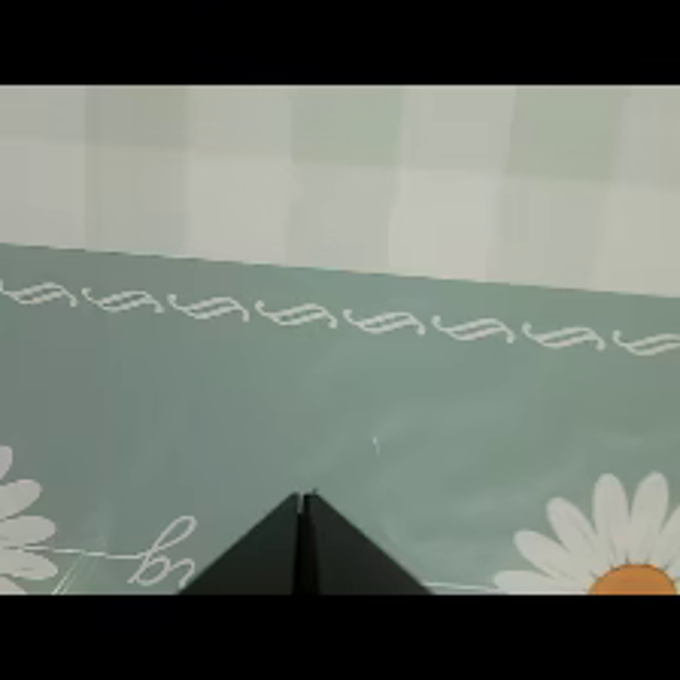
Next, the distance between the surface at (x=672, y=444) and the surface at (x=453, y=438). (Unit: meters) A rough figure will do. Answer: 0.09
Next, the distance between the surface at (x=469, y=399) and the surface at (x=614, y=308). (Unit: meters) A rough figure will do. Answer: 0.07
Next, the distance between the surface at (x=262, y=359) and the surface at (x=669, y=317). (Unit: meters) A rough figure will do. Answer: 0.17
What's the camera depth reading for the surface at (x=259, y=475)? (Unit: meters) A rough figure will do. Answer: 0.32
Give me the depth of the surface at (x=262, y=359). (Unit: meters) A rough figure will do. Answer: 0.31
Quick one: depth of the surface at (x=672, y=444)? (Unit: meters) A rough figure will do. Answer: 0.30
